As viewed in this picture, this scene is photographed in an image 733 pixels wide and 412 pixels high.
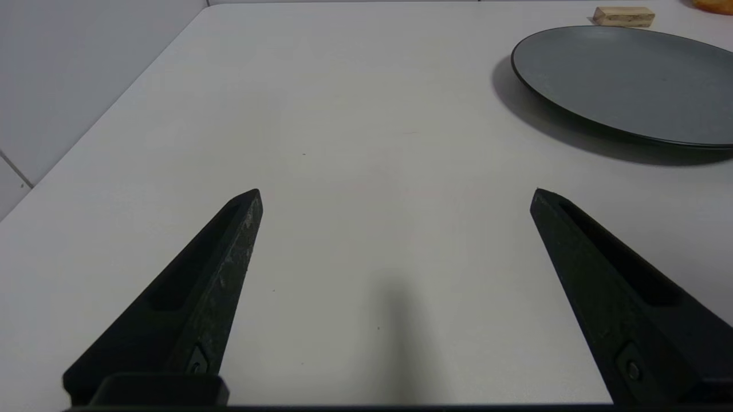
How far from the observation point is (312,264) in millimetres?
259

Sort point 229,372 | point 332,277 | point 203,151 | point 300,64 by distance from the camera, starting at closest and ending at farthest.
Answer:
point 229,372 < point 332,277 < point 203,151 < point 300,64

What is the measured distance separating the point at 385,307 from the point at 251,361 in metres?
0.086

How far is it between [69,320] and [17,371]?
3.3 centimetres

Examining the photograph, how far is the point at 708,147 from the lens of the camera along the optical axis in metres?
0.294

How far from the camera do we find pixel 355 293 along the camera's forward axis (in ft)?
0.793

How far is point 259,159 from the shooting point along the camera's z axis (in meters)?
0.341

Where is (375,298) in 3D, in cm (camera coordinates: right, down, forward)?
(0.8, 6.2, 23.8)

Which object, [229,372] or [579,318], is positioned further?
[229,372]

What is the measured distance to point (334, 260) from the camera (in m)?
0.261

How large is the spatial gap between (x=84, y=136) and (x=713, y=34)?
789mm

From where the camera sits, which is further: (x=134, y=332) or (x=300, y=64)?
(x=300, y=64)

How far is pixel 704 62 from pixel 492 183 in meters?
0.328

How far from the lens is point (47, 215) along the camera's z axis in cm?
29.9

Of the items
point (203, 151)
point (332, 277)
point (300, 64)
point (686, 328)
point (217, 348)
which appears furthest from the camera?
point (300, 64)

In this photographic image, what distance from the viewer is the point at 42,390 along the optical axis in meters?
0.205

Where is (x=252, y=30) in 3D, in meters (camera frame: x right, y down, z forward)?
(-0.168, -0.265, 0.561)

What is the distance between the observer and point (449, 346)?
0.216m

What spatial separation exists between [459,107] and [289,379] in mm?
311

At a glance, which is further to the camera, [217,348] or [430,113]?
[430,113]

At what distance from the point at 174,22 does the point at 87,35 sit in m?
0.191

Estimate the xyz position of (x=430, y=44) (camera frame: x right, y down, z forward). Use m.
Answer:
(0.093, -0.217, 0.503)

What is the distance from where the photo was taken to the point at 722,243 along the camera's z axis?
26.0 centimetres
